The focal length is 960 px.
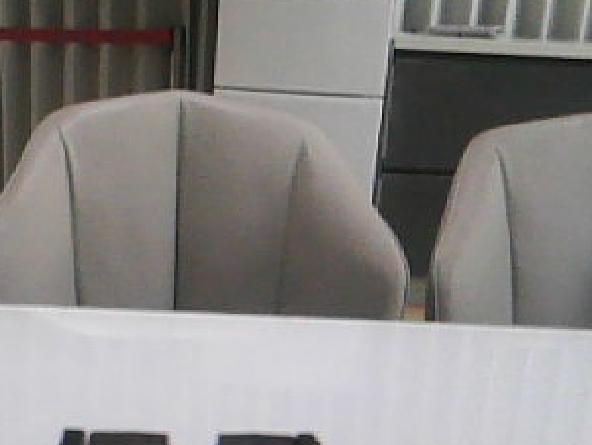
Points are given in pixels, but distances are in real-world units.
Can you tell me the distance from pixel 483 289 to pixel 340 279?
171 mm

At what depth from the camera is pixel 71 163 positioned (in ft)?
3.576

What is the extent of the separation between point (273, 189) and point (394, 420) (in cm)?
50.3

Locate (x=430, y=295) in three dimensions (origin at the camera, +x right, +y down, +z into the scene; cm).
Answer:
(15.1, 8.3, 110.7)

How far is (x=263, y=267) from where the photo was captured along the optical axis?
1.134 metres

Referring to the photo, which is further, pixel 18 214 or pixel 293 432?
pixel 18 214

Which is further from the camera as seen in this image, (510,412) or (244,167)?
(244,167)

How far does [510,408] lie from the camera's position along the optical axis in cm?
71.9

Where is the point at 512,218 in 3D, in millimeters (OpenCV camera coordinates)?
(257, -4, 1189)

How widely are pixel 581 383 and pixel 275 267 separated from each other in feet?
1.420

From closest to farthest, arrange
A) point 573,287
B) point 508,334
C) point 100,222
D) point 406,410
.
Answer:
point 406,410 → point 508,334 → point 100,222 → point 573,287

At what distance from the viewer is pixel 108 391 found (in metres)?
0.683

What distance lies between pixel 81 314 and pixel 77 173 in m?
0.296

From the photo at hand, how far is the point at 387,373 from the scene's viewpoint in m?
0.767

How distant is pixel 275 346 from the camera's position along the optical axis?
31.66 inches

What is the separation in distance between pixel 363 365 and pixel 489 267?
1.361 ft

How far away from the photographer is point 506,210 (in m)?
1.186

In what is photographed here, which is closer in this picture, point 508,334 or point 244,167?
point 508,334

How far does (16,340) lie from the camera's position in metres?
0.765

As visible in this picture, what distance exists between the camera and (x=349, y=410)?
2.259ft

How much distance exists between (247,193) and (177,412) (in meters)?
0.515

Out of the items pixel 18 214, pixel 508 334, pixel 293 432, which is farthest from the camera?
pixel 18 214

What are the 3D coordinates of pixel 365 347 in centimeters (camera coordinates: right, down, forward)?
(5.9, 10.6, 81.8)
